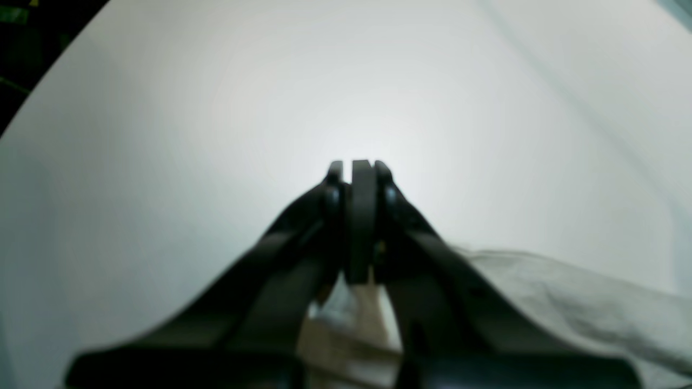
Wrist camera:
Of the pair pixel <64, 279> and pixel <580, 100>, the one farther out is pixel <580, 100>.
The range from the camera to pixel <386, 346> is 162 mm.
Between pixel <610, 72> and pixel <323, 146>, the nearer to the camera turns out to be pixel <323, 146>.
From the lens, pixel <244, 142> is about 199 mm away.
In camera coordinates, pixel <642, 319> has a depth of 177 mm.
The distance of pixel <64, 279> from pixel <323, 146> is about 168 mm.
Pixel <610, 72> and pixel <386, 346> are 300 mm apart.
